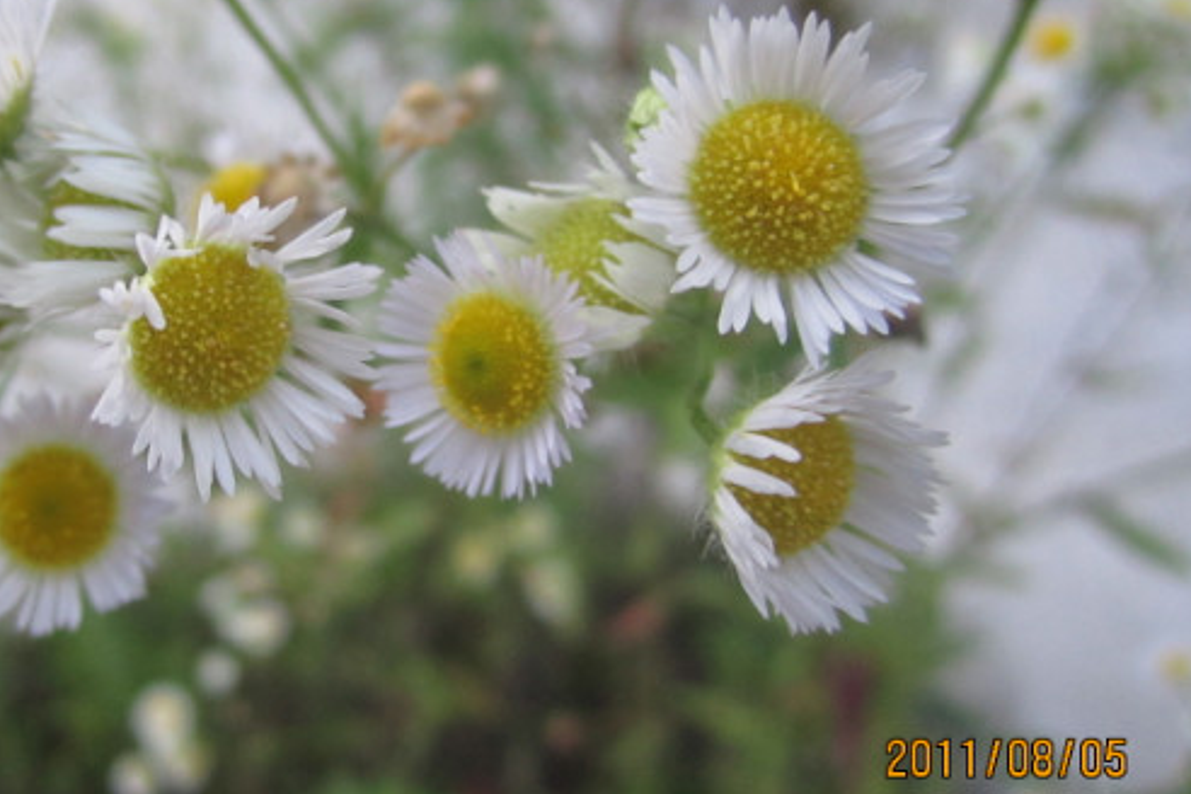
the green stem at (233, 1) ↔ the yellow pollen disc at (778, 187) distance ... 3 centimetres
